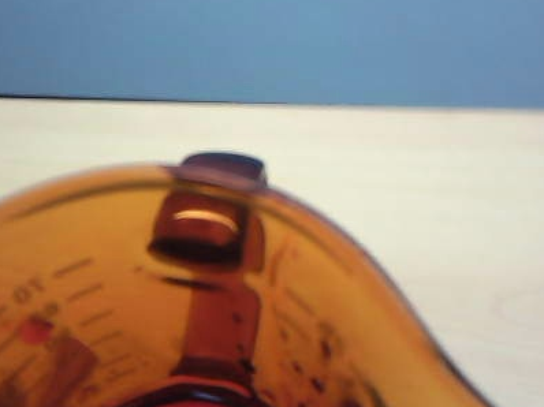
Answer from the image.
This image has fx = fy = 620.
Tell me which of point column 264, row 7 and point column 487, row 230 sits nearer to the lens. Reply in plain English.
It's point column 487, row 230.
Tell me which of point column 483, row 149 and point column 153, row 122 sits nearer to the lens. Reply in plain English.
It's point column 483, row 149.
Checking: how far is point column 466, row 81 from my camera right now? Reply in plain English.
The camera is 481 mm from point column 466, row 81.
Would you say point column 245, row 74 lies more than 1000 mm from where the camera is? Yes or no?
No
How far would I have to move to get from point column 483, row 149 to point column 245, row 74 in a straight line? Reply in plain English.
Straight line: 196 mm.
Along the viewing direction, how far away is point column 32, row 139? Reply in plain English.
I'd estimate 521 mm.
